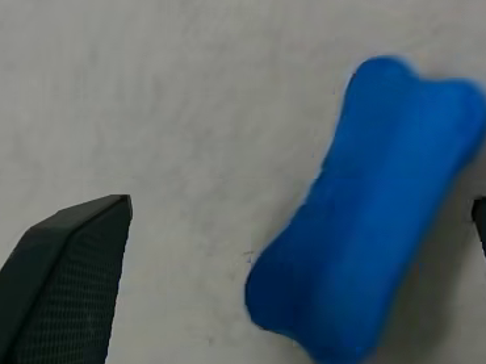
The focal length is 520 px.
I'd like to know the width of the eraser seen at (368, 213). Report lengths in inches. Close to 1.1 in.
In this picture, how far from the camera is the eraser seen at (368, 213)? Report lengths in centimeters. Approximately 11.3 cm.
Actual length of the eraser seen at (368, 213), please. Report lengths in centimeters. I'd guess 6.6 cm.
